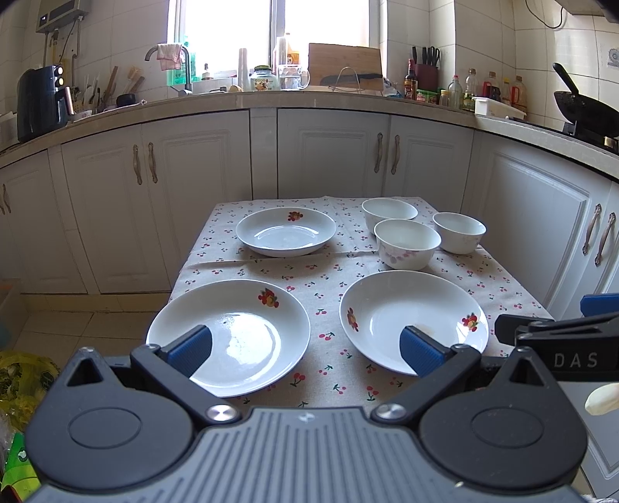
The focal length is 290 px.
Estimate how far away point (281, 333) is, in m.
0.323
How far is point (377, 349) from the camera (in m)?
0.306
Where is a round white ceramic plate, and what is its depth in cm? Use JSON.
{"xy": [259, 325], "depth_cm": 33.8}
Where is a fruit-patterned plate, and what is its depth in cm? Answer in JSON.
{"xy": [274, 231], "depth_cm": 56.9}
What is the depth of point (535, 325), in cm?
10.9
